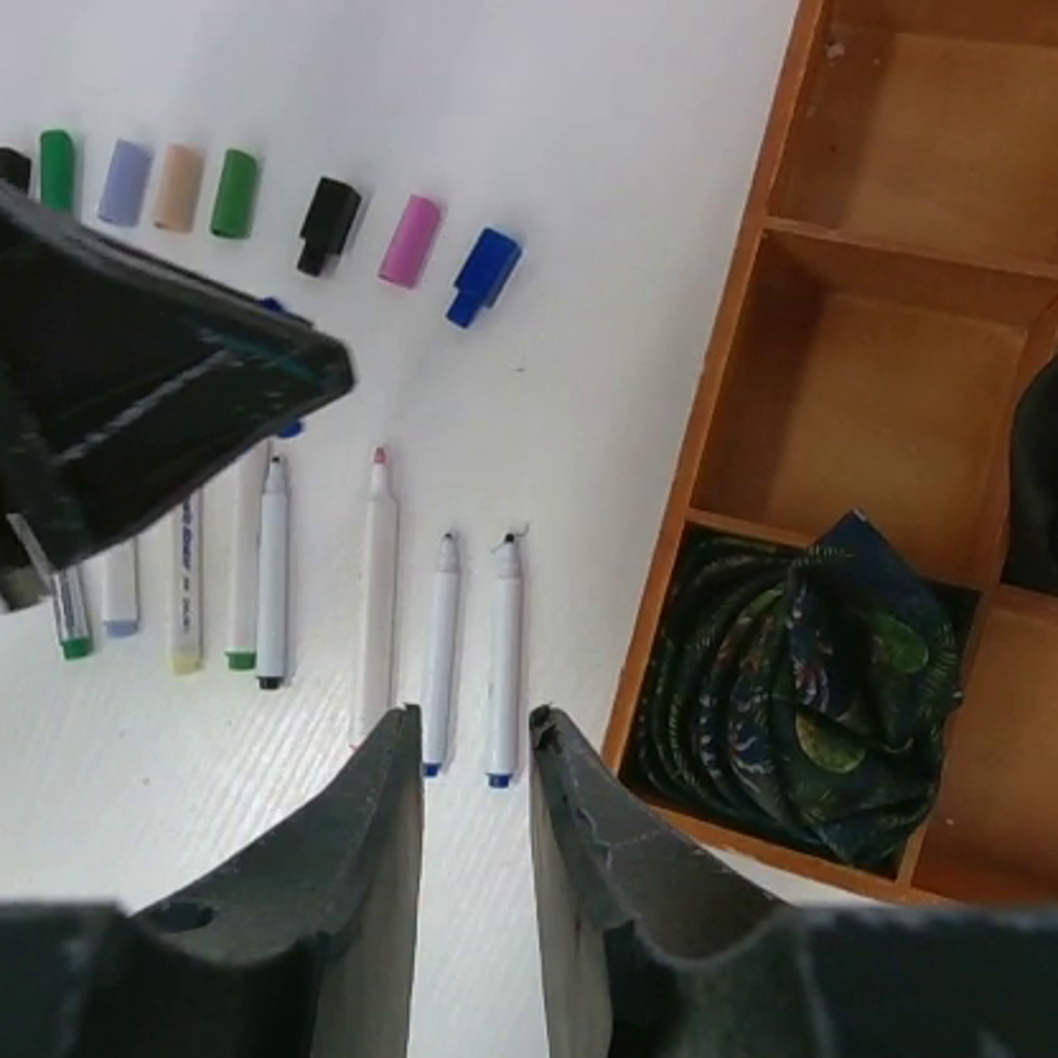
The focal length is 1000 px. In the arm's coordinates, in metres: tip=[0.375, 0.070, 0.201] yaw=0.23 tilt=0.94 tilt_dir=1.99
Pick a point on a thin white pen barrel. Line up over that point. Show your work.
Thin white pen barrel: at (275, 497)
Where the gripper would land: (624, 673)
Gap right in the image ≈ -0.125 m
Gap up in the image ≈ 0.063 m
Image right, in the arm's axes = (cos(yaw), sin(yaw)) = (cos(0.23), sin(0.23)) = (0.974, 0.228)
Image up, in the arm's axes = (-sin(yaw), cos(yaw)) = (-0.228, 0.974)
Move = gap right × image right + gap up × image up = -0.125 × (0.974, 0.228) + 0.063 × (-0.228, 0.974) = (-0.136, 0.033) m
New position = tip + move = (0.375, 0.070) + (-0.136, 0.033) = (0.239, 0.103) m
Length of the move = √((-0.136)² + 0.033²) = 0.140 m
Lined up before the move (within 0.02 m)? 0.140 ≥ 0.02, so no
